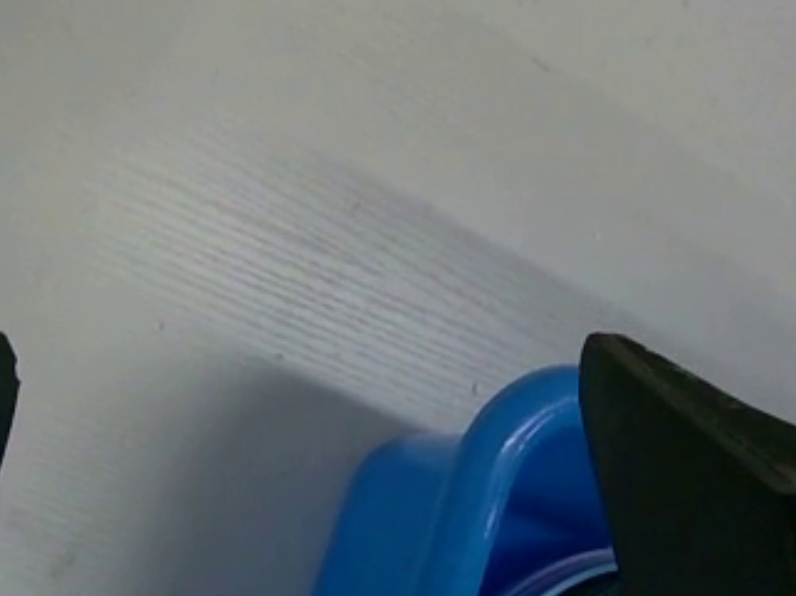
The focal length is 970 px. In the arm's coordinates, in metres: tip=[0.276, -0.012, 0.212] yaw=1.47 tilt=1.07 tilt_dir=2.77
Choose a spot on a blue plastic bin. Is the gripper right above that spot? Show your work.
Blue plastic bin: pixel (448, 520)
Spot straight below the gripper: (75, 360)
Error right in the picture: about 0.079 m
Error up in the picture: about -0.043 m
Picture right, in the arm's axes = (cos(yaw), sin(yaw)) = (cos(1.47), sin(1.47)) = (0.101, 0.995)
Picture up, in the arm's axes = (-sin(yaw), cos(yaw)) = (-0.995, 0.101)
Move = error right * picture right + error up * picture up = 0.079 * (0.101, 0.995) + (-0.043) * (-0.995, 0.101) = (0.051, 0.074) m
Target = tip + move = (0.276, -0.012) + (0.051, 0.074) = (0.327, 0.062) m
Distance to move = sqrt(0.051^2 + 0.074^2) = 0.090 m
Lined up (within 0.02 m)? 0.090 >= 0.02, so no
